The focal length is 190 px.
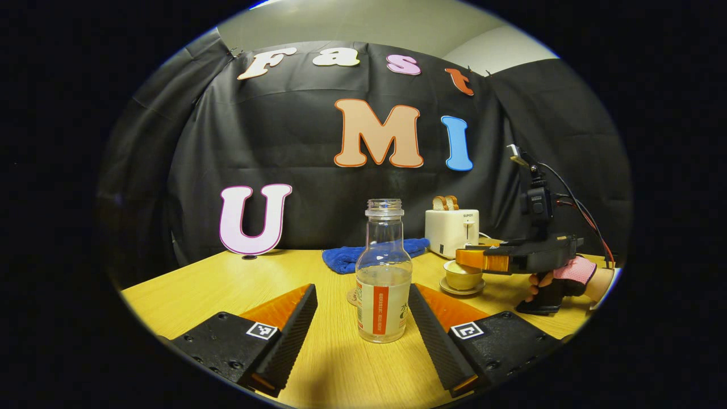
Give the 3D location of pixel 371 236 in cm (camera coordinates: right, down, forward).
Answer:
(0.8, 2.9, 16.8)

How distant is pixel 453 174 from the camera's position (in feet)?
2.272

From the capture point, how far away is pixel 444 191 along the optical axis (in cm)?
69.4

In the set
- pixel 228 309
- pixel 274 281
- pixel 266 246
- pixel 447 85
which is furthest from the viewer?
pixel 447 85

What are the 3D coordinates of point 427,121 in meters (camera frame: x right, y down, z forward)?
(0.271, -0.420, 0.650)

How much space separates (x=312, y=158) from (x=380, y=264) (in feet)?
1.799

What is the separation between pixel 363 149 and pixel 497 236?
744mm

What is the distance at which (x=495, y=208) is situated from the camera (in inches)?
26.35

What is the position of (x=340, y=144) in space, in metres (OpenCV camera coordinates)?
(-0.080, -0.264, 0.602)

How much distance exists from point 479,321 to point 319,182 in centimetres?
61.0

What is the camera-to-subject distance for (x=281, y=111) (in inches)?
22.00

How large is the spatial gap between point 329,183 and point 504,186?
0.751m

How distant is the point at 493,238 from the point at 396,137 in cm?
67.6

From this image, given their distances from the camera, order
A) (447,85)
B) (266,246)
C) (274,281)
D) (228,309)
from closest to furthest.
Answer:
1. (228,309)
2. (274,281)
3. (266,246)
4. (447,85)

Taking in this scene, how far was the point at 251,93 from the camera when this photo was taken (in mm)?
525

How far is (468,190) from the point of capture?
705 mm

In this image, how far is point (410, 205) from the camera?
674mm

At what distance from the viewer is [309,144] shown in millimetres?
591

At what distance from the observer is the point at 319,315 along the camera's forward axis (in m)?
0.219

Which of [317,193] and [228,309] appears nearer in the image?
[228,309]

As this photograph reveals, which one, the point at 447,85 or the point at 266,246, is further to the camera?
the point at 447,85

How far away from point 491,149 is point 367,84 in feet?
2.116
